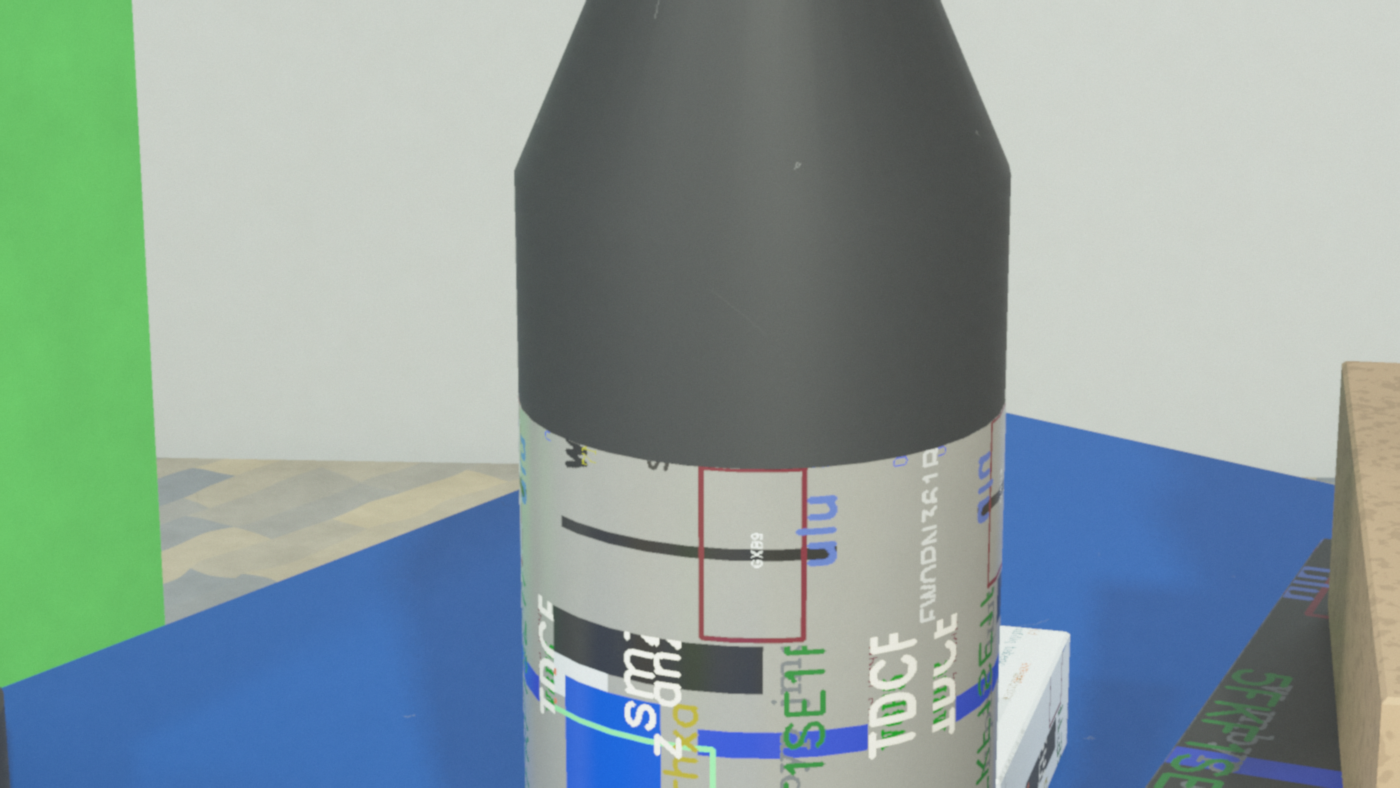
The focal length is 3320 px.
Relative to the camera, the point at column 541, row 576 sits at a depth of 51.0 cm.
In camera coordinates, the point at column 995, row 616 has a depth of 51.8 cm.
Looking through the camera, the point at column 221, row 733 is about 77.2 cm away.
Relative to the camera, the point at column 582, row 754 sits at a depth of 50.9 cm.
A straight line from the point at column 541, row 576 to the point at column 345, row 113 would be 262.7 cm long.
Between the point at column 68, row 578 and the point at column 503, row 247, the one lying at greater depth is the point at column 503, row 247.
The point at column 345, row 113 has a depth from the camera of 310.3 cm.
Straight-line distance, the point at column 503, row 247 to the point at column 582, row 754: 263.6 cm.
